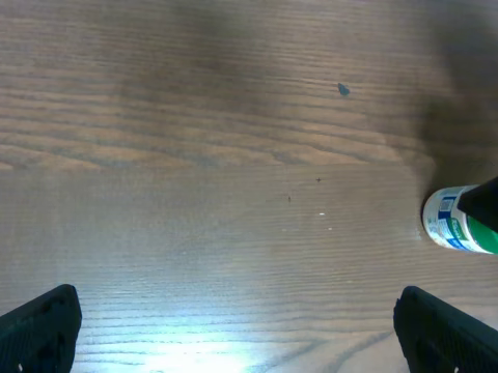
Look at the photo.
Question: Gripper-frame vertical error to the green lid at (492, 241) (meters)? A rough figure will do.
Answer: Down: 0.09 m.

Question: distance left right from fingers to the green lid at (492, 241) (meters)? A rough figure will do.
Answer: Right: 0.21 m.

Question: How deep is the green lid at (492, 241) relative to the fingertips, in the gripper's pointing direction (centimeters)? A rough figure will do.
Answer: 16 cm.

